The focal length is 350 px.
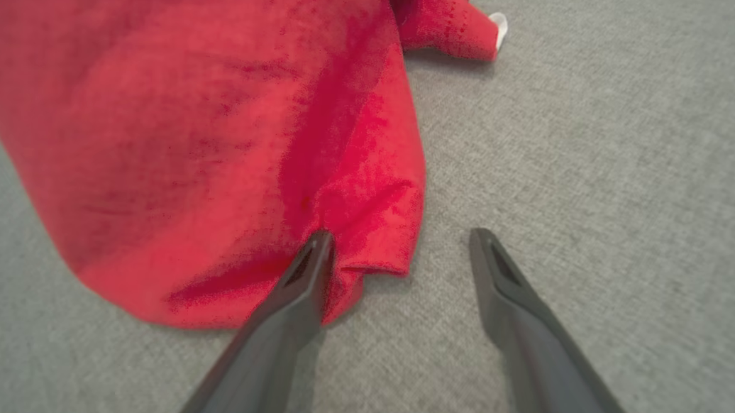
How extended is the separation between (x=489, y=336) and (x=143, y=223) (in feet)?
0.304

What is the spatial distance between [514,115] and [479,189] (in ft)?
0.117

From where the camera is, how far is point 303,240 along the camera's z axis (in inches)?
3.99

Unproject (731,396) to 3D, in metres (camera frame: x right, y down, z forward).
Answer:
(0.074, 0.039, 0.063)

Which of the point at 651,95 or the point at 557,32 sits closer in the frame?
the point at 651,95

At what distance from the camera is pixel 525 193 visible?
100 mm

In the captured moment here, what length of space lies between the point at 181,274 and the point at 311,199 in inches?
1.54

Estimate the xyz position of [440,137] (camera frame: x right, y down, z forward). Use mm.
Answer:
(25, -24, 120)

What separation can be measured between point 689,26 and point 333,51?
0.153 meters

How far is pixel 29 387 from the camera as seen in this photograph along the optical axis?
0.105 m

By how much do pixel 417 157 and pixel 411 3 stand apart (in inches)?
2.57

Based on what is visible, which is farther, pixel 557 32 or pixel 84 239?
pixel 557 32

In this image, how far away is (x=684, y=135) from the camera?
102mm

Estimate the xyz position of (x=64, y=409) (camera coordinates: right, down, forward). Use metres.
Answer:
(-0.084, 0.057, 0.098)

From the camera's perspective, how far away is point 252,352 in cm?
6.8

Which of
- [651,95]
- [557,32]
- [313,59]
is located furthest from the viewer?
[557,32]

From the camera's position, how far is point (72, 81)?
0.077 metres

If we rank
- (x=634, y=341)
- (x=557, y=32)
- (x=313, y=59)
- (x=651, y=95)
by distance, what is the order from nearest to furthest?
(x=634, y=341)
(x=313, y=59)
(x=651, y=95)
(x=557, y=32)

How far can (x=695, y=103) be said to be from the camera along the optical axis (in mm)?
108

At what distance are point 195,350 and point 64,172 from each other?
0.180 feet

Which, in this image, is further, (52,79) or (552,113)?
(552,113)

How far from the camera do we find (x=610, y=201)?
0.093 m

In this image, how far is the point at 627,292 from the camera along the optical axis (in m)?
0.079
